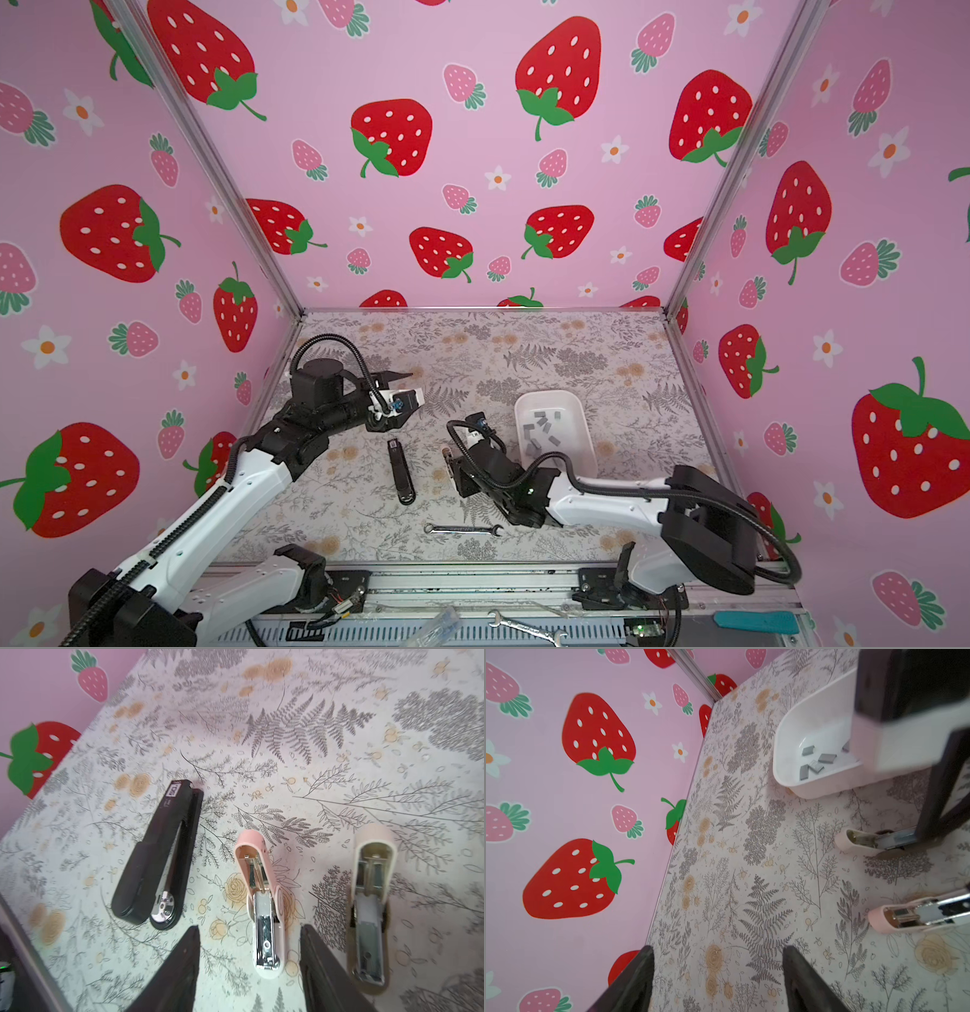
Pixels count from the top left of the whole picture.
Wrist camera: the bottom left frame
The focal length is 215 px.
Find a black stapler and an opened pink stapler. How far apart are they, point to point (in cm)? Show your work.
Black stapler: pixel (160, 858), depth ~ 20.7 cm
Opened pink stapler: pixel (262, 911), depth ~ 18.0 cm
Offset in the image plane ~ 10.4 cm
Depth offset = 20.7 - 18.0 = 2.7 cm
Total distance = sqrt(offset in the image plane**2 + depth offset**2) = sqrt(10.4**2 + 2.7**2) = 10.7 cm
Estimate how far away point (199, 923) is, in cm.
21.3
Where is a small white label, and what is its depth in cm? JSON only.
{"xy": [174, 790], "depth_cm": 24.3}
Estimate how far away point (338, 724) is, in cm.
25.0
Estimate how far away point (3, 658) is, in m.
0.376
